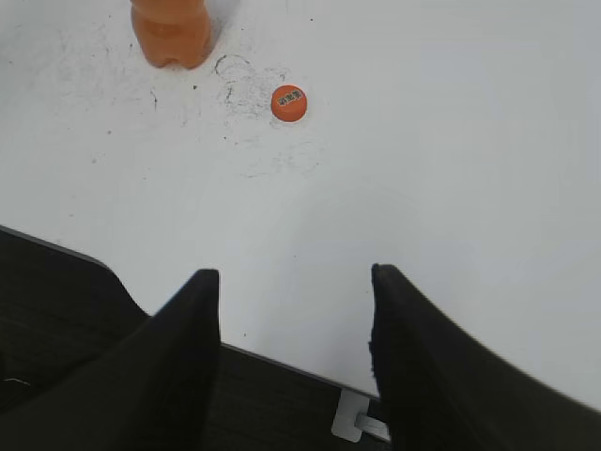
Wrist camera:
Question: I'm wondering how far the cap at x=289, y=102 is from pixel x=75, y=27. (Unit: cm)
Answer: 19.5

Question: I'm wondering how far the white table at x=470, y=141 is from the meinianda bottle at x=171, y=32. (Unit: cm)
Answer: 25.2

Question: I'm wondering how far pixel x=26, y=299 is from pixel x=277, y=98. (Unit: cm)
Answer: 99.6

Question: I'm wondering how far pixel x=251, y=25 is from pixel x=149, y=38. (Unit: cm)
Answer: 9.8

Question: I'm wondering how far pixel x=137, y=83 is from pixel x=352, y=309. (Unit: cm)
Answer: 24.7

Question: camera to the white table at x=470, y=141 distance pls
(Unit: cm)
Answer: 38.4

